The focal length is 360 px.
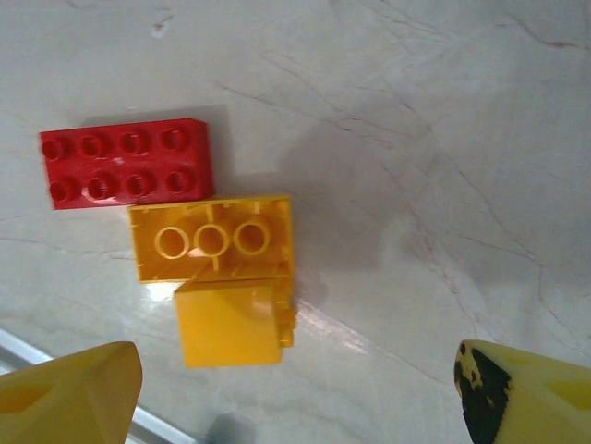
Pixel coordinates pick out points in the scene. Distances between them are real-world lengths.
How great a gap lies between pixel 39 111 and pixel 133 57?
0.050m

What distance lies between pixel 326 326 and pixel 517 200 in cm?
9.9

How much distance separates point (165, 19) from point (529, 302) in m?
0.197

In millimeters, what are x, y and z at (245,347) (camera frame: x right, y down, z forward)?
(-18, 47, 138)

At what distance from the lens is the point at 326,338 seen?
168mm

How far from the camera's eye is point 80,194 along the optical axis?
0.493 feet

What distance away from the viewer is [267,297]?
13.4cm

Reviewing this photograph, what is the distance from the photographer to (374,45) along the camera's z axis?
14.5cm

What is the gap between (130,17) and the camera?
15.1 centimetres

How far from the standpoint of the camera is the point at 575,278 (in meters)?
0.154

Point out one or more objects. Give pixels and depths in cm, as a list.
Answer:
- red brick (125, 164): 14.2 cm

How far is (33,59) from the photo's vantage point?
15.7 cm

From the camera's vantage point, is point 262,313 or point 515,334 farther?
point 515,334

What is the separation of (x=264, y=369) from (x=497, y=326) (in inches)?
4.26

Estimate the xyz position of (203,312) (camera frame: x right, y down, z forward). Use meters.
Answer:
(-0.033, 0.034, 0.137)

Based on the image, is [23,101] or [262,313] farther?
[23,101]

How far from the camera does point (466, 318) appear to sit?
0.529ft
